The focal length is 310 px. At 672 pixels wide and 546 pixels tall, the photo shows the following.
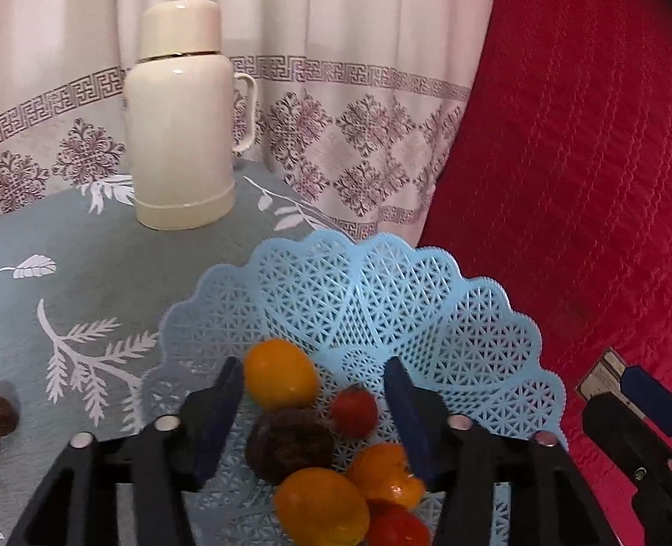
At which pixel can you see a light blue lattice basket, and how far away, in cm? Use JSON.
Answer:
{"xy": [439, 304], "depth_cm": 20.5}

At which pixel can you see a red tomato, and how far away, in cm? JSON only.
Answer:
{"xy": [355, 412], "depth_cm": 14.2}

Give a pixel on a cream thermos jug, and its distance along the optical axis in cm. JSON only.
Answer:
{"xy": [182, 120], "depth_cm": 23.7}

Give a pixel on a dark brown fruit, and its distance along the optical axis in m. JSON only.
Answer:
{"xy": [292, 445], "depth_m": 0.119}

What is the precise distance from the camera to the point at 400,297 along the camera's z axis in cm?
21.3

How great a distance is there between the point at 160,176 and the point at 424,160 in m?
0.746

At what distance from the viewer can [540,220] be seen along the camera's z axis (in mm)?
717

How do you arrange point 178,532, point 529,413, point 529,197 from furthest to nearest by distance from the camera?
point 529,197 > point 529,413 > point 178,532

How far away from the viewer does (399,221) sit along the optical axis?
3.023 ft

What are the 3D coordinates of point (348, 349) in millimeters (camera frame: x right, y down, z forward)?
(9, 51, 202)

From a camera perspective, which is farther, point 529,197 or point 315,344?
point 529,197

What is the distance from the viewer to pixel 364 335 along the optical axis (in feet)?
0.696

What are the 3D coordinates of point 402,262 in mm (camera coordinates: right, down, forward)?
(47, -8, 213)

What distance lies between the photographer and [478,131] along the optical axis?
2.740ft

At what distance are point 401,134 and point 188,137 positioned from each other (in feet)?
2.114

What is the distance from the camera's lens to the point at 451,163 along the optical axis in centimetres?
94.0

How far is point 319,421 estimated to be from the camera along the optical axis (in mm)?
131

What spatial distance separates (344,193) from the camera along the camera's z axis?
750mm

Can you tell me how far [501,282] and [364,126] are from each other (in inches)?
23.70

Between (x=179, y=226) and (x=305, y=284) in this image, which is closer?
(x=305, y=284)

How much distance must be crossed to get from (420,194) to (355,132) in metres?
0.338
